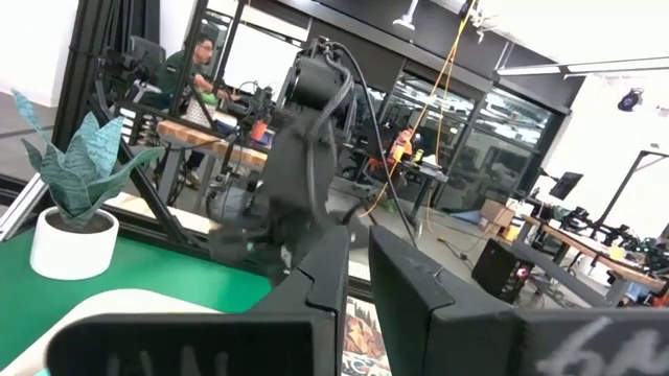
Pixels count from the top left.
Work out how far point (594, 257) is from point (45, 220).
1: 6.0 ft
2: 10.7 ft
2

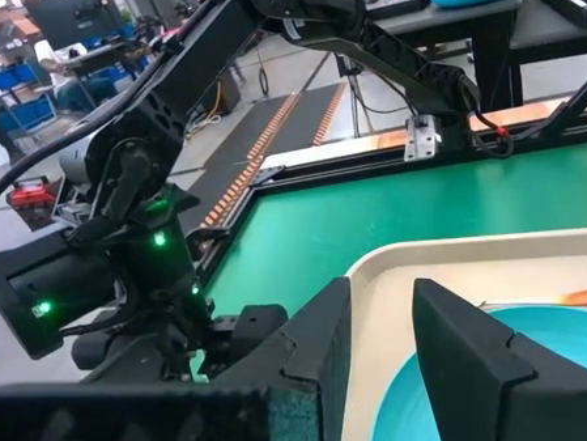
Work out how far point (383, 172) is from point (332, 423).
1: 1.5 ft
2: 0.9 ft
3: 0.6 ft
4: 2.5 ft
4

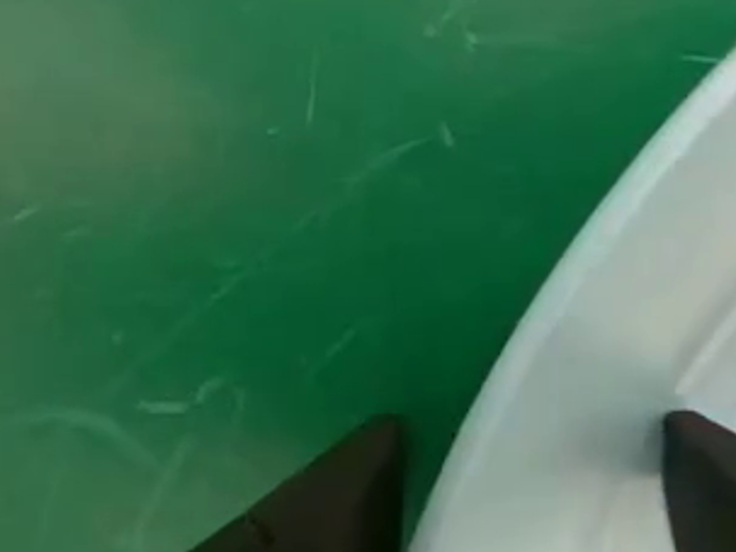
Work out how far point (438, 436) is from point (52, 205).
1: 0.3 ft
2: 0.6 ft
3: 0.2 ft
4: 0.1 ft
3

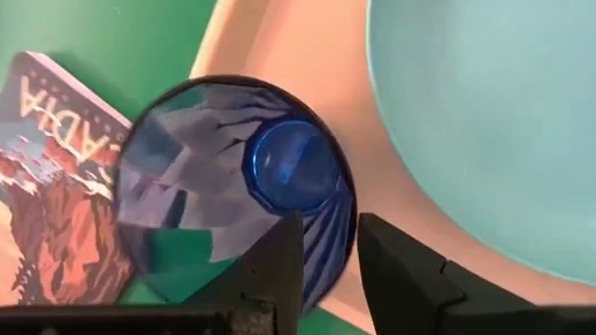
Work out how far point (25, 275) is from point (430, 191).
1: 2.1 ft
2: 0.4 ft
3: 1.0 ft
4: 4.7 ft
3

